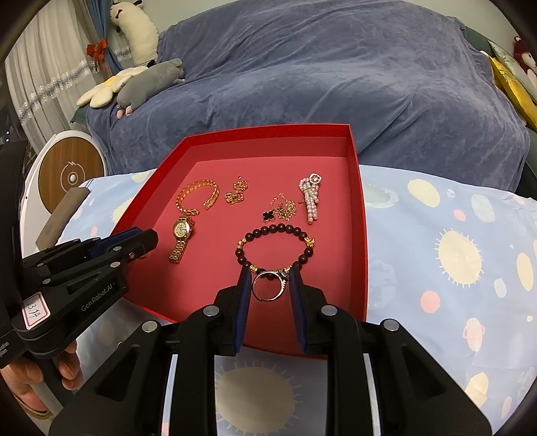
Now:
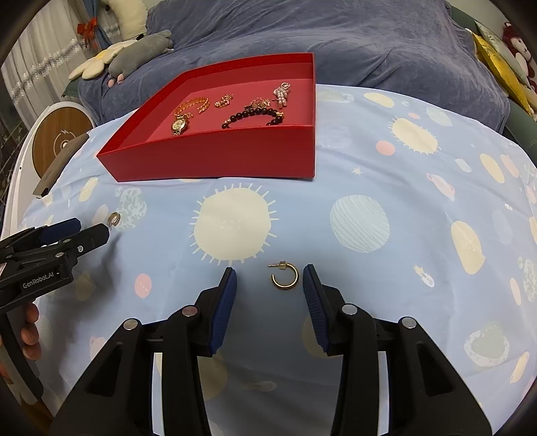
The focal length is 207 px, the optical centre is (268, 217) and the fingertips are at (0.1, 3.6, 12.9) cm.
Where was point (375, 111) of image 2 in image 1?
[422, 220]
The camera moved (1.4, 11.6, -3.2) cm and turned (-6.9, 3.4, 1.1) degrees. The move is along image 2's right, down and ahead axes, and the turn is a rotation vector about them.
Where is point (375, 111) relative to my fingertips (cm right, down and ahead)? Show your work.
Same point in image 1: (422, 220)
Lens distortion: too large to triangulate
Depth by eye ≈ 21.7 cm
Right of the camera ≈ 13.9 cm
Down from the camera ≈ -13.9 cm
Offset = (right, down, depth) - fingertips = (13.9, -13.9, 21.7) - (0.1, 3.6, 12.9) = (13.8, -17.5, 8.8) cm
Is that point where the fingertips would close? no
